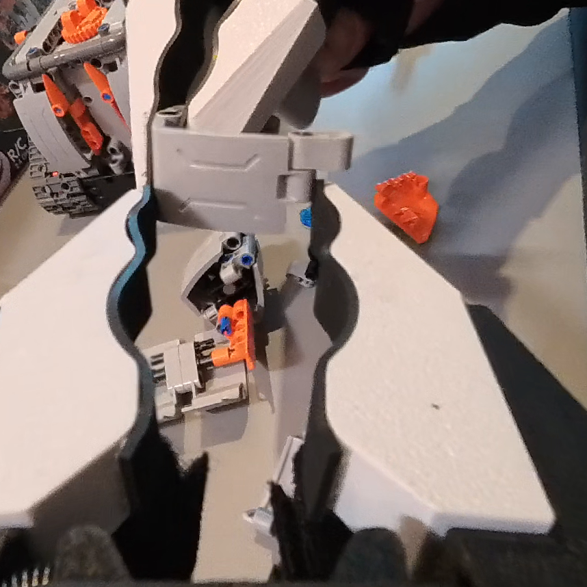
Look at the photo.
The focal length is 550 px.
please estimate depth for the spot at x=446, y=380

about 8.3 centimetres

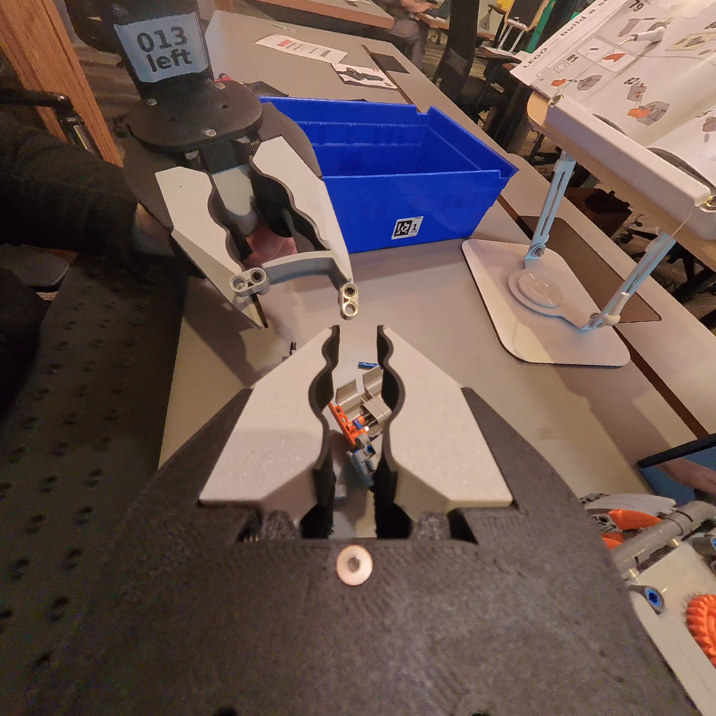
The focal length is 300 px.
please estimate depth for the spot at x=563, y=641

about 4.2 centimetres

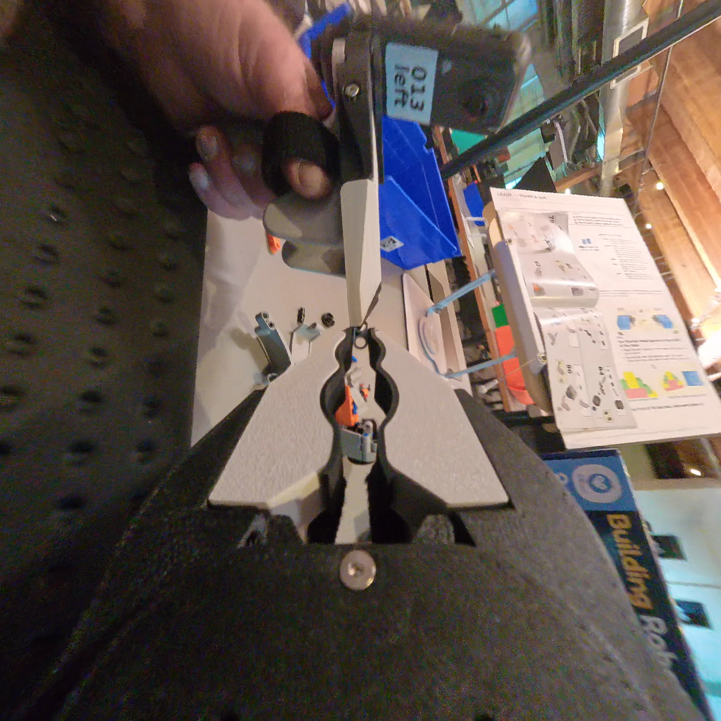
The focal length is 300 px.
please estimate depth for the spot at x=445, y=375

about 56.0 centimetres

